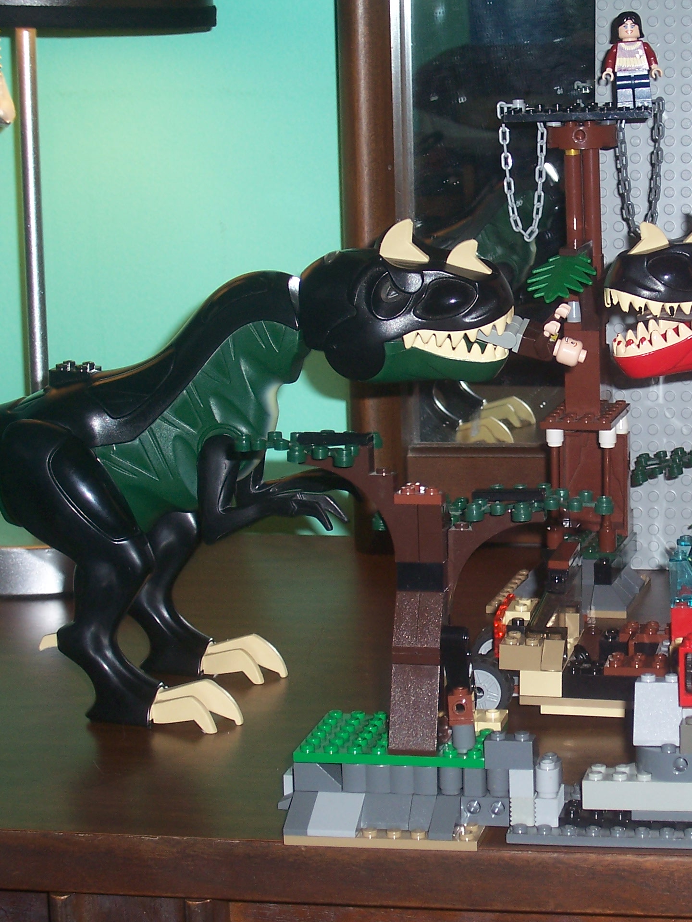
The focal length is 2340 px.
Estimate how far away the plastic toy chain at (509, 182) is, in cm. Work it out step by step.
Opposite edges: (520, 99), (530, 242)
Real size ≈ 6.4 cm
Size in the image = √((530 − 520)² + (242 − 99)²) = 143 px
Distance from the camera = focal length × real size ÷ size in the image = 2340 × 6.4 ÷ 143 = 104.7 cm
